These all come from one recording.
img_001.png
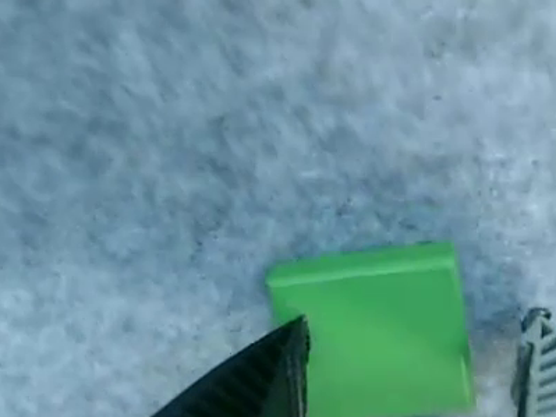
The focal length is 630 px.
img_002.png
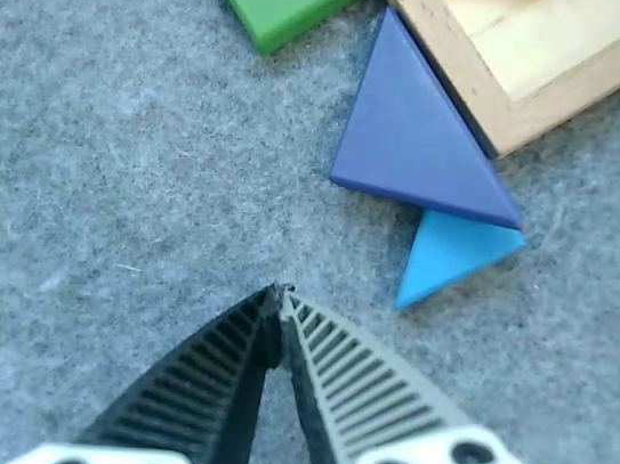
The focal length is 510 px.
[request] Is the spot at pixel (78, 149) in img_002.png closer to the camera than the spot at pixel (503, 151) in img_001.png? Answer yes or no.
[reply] no
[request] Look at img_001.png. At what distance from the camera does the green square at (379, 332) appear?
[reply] 4.4in
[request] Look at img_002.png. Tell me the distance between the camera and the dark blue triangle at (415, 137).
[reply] 4.7in
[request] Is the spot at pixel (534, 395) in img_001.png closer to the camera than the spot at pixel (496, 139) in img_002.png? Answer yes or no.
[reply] yes
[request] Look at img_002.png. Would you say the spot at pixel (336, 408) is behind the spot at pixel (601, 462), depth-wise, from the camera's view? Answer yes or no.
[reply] no
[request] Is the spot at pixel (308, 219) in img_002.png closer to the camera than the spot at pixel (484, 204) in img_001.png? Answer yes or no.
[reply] no
